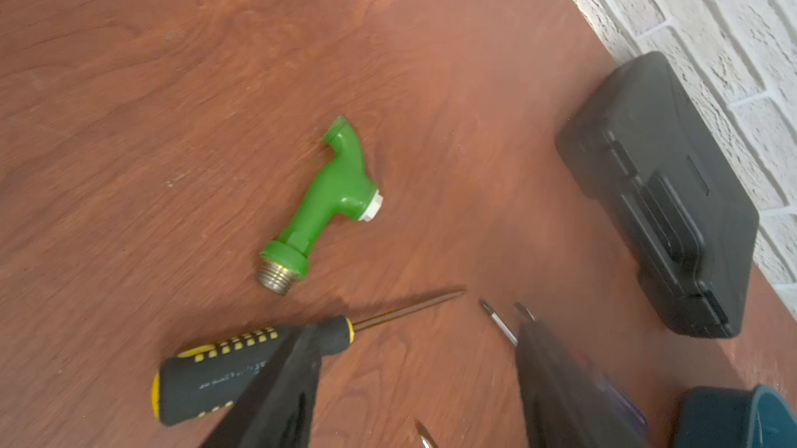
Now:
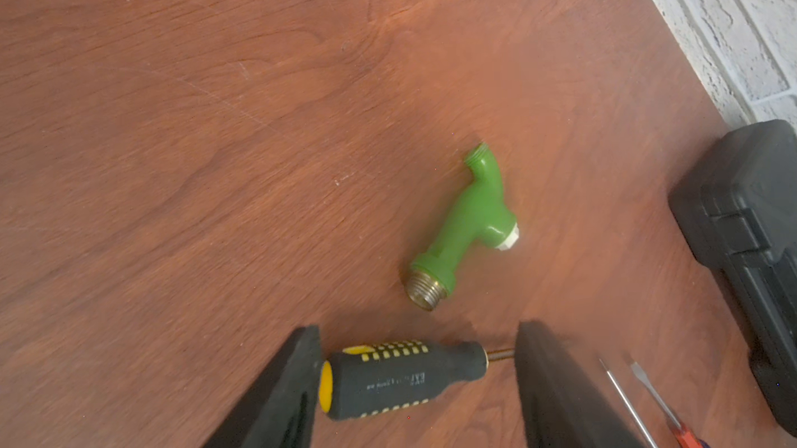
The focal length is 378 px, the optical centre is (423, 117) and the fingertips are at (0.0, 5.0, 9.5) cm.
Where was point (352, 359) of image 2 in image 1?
[182, 363]
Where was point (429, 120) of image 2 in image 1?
[282, 102]
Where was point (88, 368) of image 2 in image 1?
out of view
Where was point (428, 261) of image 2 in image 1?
[274, 248]
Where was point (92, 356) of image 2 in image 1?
out of view
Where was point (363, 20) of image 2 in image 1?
[191, 5]
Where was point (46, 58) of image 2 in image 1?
out of view
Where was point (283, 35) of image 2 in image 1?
[86, 34]
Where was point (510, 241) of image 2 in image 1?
[372, 211]
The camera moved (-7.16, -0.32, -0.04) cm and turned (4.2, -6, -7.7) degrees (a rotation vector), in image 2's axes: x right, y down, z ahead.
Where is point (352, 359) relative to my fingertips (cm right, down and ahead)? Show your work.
In image 1: (182, 363)
Lens distortion: small
Corrected for the turn = (182, 363) rotated by (-4.2, 6, 7.7) degrees = (193, 355)
Parallax in x = 193 - 352 = -159 px
Pixels from centre = 193 - 423 = -230 px
Depth = (focal length * move right - pixels from centre * move ahead) / parallax = (378 * (-7.16) - (-230) * (-0.04)) / (-159) = (-2706.48 - 9.2) / (-159) = -2715.68 / (-159) = 17.1 cm
Right of the camera ~ -3.2 cm
Down from the camera ~ 10.2 cm
Offset = (right, down, depth) - fingertips = (-3.2, 10.2, 17.1) - (0.0, 5.0, 9.5) = (-3.2, 5.2, 7.6) cm
Between the fingers? no
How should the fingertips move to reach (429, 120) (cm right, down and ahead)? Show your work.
In image 1: (282, 102)
Lens distortion: small
Corrected for the turn = (282, 102) rotated by (-4.2, 6, 7.7) degrees = (327, 114)
Parallax in x = 327 - 429 = -102 px
Pixels from centre = 327 - 423 = -96 px
Depth = (focal length * move right - pixels from centre * move ahead) / parallax = (378 * (-7.16) - (-96) * (-0.04)) / (-102) = (-2706.48 - 3.84) / (-102) = -2710.32 / (-102) = 26.6 cm
Right of the camera = (x - centre x) * depth / focal length = (429 - 423) * 26.6 / 378 = 0.4 cm
Down from the camera = (y - centre y) * depth / focal length = (120 - 117) * 26.6 / 378 = 0.2 cm
Offset = (right, down, depth) - fingertips = (0.4, 0.2, 26.6) - (0.0, 5.0, 9.5) = (0.4, -4.8, 17.1) cm
Between the fingers? no
